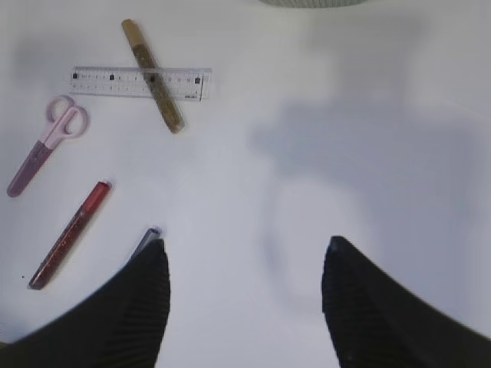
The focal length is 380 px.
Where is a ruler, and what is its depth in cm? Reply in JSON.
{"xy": [188, 84], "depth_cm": 35.9}
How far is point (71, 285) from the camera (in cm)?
38.0
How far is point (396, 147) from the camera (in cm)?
31.1
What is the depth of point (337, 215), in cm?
31.8
